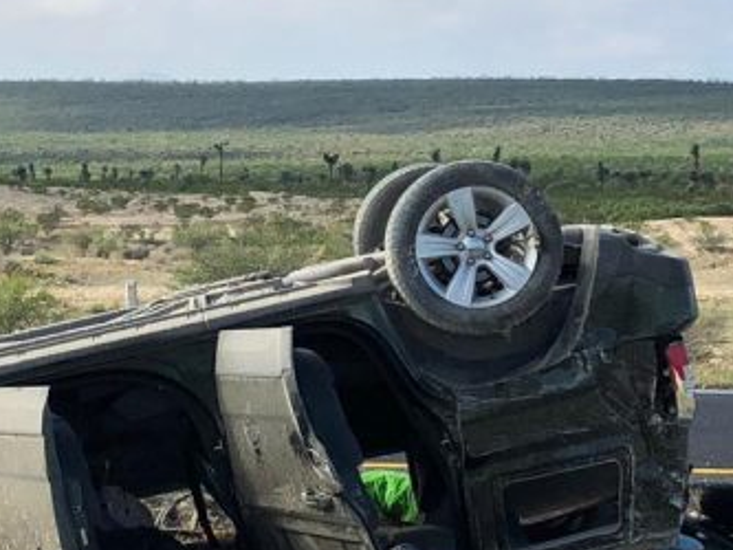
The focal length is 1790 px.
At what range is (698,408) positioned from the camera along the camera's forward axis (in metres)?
16.0

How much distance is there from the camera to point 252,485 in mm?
6975

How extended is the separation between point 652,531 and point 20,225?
46.1 metres

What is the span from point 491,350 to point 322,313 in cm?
73

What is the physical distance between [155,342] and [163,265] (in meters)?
34.6

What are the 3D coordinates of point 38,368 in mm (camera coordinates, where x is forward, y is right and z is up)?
(7038, -1302, -372)

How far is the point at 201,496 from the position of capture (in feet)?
26.9

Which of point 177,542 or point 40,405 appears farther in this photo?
point 177,542

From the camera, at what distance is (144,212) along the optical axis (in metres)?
63.5

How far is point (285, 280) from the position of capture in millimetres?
7471

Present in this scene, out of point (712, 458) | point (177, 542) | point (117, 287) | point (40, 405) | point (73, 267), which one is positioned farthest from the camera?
point (73, 267)

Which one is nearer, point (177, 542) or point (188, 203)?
point (177, 542)

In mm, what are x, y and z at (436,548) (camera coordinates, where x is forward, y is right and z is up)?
(7430, 289, -1131)

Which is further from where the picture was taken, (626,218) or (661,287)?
(626,218)

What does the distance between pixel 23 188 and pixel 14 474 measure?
220 ft

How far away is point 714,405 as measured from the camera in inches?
646

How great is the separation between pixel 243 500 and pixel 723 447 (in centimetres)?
765

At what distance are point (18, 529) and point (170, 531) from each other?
8.37ft

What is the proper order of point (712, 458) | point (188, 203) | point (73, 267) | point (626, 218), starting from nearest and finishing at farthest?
point (712, 458)
point (73, 267)
point (626, 218)
point (188, 203)

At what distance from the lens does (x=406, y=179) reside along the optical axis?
7736 millimetres

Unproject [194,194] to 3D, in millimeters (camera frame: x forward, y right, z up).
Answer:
(73536, -7089, 3317)

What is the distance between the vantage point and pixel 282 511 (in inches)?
271

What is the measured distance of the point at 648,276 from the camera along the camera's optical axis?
749cm
